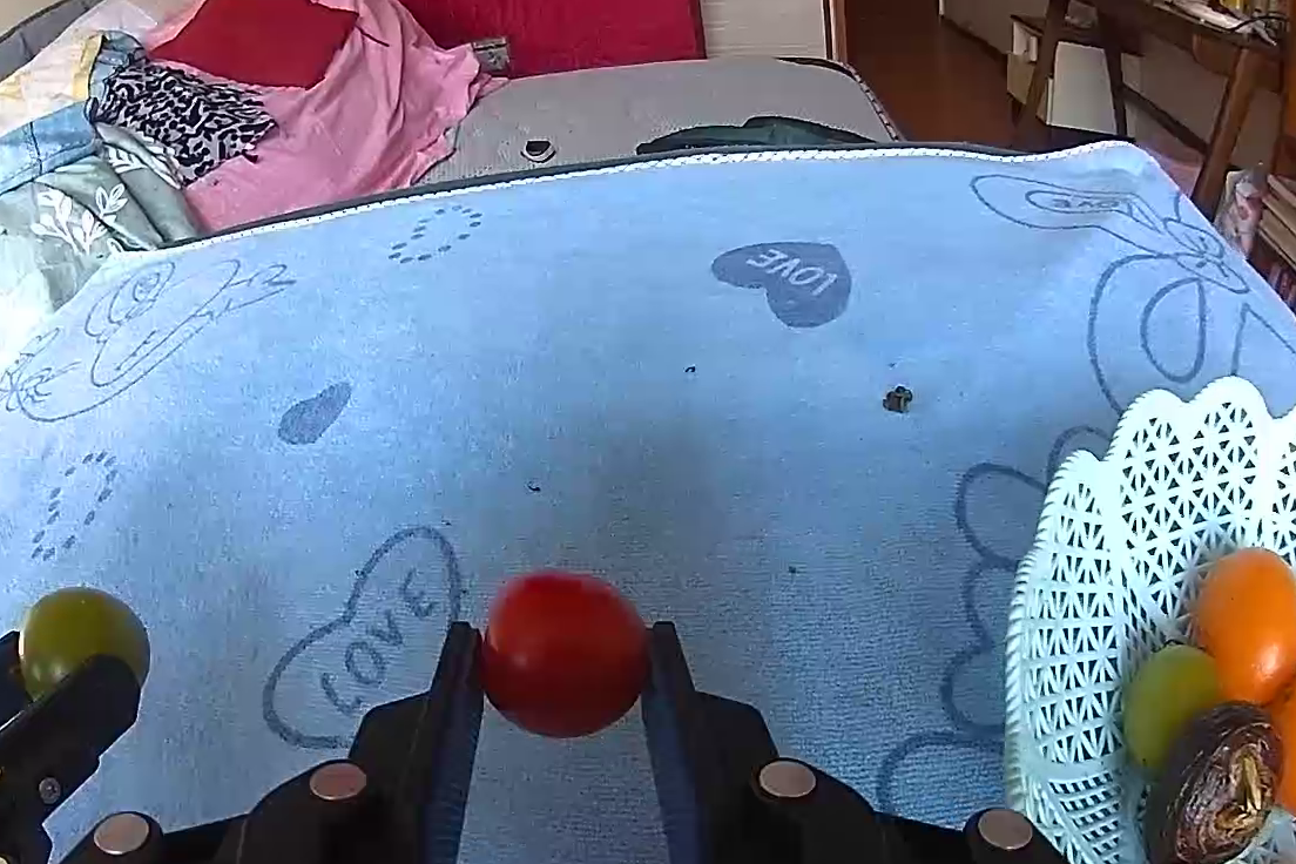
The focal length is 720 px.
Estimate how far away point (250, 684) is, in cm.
20.6
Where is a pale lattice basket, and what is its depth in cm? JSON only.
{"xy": [1160, 535], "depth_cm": 14.2}
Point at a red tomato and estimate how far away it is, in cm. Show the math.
Location: (566, 647)
Edges: (483, 654), (646, 654)
Apparent size = 646 − 483 = 163 px
Real size ≈ 2.6 cm
Depth = focal length × real size / apparent size = 720 × 2.6 / 163 = 11.5 cm
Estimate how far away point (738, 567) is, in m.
0.204
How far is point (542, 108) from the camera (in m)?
1.722
